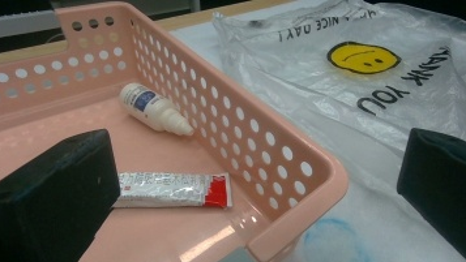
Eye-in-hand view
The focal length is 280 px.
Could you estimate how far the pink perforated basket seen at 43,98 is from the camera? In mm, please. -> 283 mm
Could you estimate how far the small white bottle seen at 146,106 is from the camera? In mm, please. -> 253 mm
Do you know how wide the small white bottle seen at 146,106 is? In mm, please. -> 27 mm
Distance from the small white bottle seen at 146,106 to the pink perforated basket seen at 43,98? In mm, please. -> 120 mm
